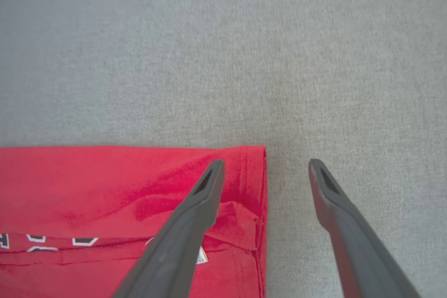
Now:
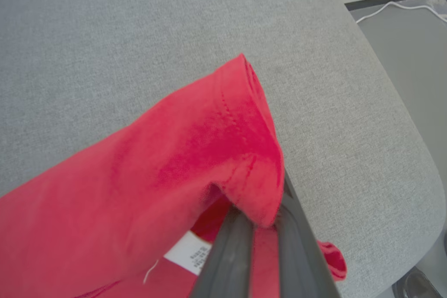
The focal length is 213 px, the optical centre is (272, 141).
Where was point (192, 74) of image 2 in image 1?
[358, 30]
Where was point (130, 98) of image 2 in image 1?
[294, 40]
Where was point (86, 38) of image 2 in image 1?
out of view
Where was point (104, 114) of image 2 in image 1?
[268, 50]
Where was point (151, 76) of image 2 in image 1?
[317, 23]
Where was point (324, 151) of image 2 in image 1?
out of view
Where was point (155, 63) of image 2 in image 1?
[323, 11]
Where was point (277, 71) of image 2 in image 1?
out of view
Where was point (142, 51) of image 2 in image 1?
out of view
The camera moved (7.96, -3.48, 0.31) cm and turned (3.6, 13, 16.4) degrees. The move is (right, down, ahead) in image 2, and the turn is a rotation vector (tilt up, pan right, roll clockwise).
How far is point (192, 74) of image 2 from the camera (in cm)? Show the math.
In image 1: (358, 30)
Lens distortion: small
Without the rotation = (358, 30) rotated by (-3.6, -13, -16.4) degrees = (275, 39)
Disparity in x = 275 - 192 = 83 px
Pixels from centre = 275 - 272 = 3 px
Depth = (focal length · move right - pixels from centre · move ahead) / disparity = (213 · 7.96 - 3 · 0.31) / 83 = (1695.48 - 0.93) / 83 = 1694.55 / 83 = 20.4 cm
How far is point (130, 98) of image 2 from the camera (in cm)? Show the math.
In image 1: (294, 40)
Lens distortion: small
Without the rotation = (294, 40) rotated by (-3.6, -13, -16.4) degrees = (219, 59)
Disparity in x = 219 - 130 = 89 px
Pixels from centre = 219 - 272 = -53 px
Depth = (focal length · move right - pixels from centre · move ahead) / disparity = (213 · 7.96 - (-53) · 0.31) / 89 = (1695.48 - (-16.43)) / 89 = 1711.91 / 89 = 19.2 cm
